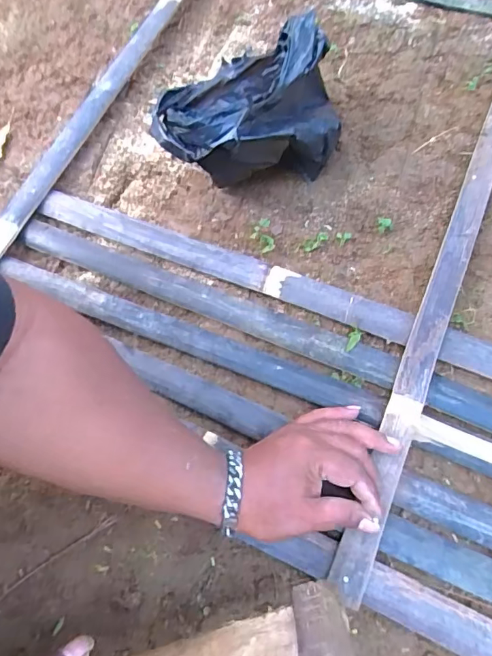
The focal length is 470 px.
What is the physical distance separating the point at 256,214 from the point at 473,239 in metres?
0.24

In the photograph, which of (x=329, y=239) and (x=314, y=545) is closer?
(x=314, y=545)

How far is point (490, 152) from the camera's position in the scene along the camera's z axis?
497mm

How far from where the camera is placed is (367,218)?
530 millimetres

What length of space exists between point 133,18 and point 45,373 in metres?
0.61

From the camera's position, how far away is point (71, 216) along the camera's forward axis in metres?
0.56

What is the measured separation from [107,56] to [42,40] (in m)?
0.11

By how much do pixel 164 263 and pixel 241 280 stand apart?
92mm

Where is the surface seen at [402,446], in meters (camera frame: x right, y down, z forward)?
(0.137, 0.102, 0.415)

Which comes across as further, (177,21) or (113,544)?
(177,21)

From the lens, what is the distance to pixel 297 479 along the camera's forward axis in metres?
0.36

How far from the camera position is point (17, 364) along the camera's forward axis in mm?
271

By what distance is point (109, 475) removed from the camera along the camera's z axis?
0.32 meters

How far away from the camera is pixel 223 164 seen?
0.48 m

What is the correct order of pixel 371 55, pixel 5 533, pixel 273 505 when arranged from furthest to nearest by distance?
pixel 371 55, pixel 5 533, pixel 273 505

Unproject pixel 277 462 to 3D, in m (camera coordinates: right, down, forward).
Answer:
(0.025, 0.102, 0.370)

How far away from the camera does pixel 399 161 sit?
1.776 feet

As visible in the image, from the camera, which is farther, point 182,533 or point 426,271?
point 426,271

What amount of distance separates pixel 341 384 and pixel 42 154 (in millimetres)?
459

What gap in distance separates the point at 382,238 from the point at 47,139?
44.1 centimetres

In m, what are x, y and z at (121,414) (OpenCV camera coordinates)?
(-0.080, 0.055, 0.315)

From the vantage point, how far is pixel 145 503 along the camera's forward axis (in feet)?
1.13

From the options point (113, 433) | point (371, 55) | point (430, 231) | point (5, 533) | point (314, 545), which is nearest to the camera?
point (113, 433)
